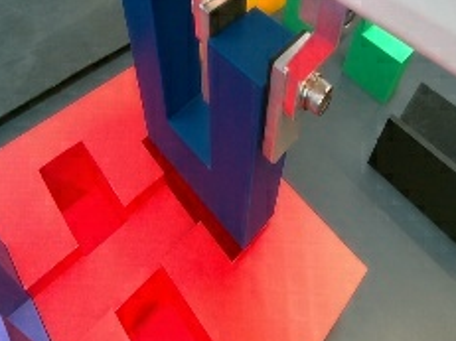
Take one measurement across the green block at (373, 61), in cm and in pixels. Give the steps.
Actual size ≈ 6.0 cm
Edges: (350, 49), (401, 75)
Size in the image = √((401 - 350)² + (75 - 49)²) = 57 px
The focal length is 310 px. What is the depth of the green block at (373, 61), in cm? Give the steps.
Distance = focal length · actual size / size in the image = 310 · 6.0 / 57 = 32.6 cm
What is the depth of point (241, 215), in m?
0.171
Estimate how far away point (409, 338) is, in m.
0.236
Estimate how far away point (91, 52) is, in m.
0.352
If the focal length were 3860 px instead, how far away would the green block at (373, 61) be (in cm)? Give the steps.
Distance = focal length · actual size / size in the image = 3860 · 6.0 / 57 = 406.3 cm
